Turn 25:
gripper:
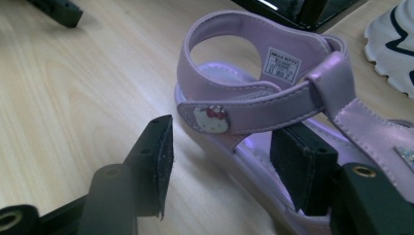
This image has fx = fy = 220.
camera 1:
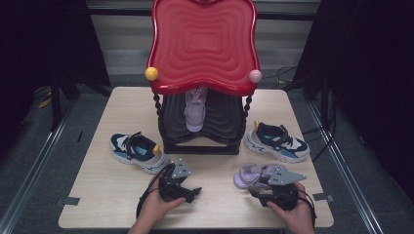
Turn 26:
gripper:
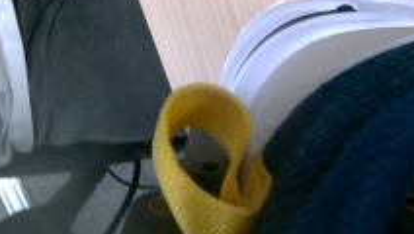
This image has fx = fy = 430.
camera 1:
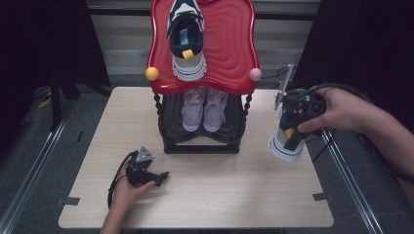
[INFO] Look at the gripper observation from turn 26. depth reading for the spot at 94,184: 0.655 m
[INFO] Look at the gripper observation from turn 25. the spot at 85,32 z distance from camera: 0.191 m
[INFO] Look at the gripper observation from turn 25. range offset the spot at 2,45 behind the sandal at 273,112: 0.105 m
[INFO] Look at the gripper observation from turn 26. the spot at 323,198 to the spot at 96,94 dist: 0.446 m
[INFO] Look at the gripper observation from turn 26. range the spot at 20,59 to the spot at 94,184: 0.254 m
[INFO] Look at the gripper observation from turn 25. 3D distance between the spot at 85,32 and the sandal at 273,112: 0.188 m
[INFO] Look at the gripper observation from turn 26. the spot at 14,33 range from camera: 0.451 m
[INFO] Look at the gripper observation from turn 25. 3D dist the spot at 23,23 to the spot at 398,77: 0.308 m
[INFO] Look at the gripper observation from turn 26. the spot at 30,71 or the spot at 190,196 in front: The spot at 190,196
